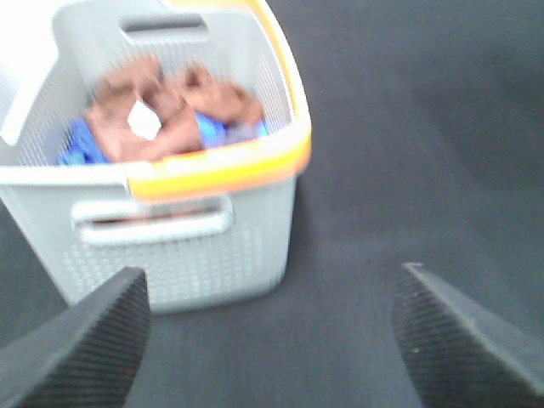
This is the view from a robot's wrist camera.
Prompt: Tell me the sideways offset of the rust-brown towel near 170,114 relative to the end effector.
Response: left 0.121 metres

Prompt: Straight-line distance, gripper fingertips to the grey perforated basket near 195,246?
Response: 0.254 metres

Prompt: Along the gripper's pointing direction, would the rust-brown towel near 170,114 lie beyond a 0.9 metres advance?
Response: no

